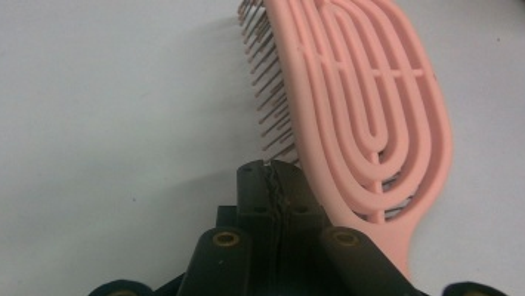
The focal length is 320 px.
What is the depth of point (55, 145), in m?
0.145
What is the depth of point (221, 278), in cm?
6.1
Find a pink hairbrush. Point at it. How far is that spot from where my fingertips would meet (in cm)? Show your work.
Where the fingertips would meet: pixel (264, 199), depth ≈ 11.4 cm
Pink hairbrush: pixel (355, 119), depth ≈ 9.5 cm
Ahead = object depth − fingertip depth = 9.5 − 11.4 = -1.9 cm
Right of the fingertips ≈ 2.6 cm
Down from the fingertips ≈ -2.5 cm
Distance = √(ahead² + right² + down²) = √((-1.9)² + 2.6² + (-2.5)²) = 4.1 cm
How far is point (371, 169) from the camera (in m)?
0.092
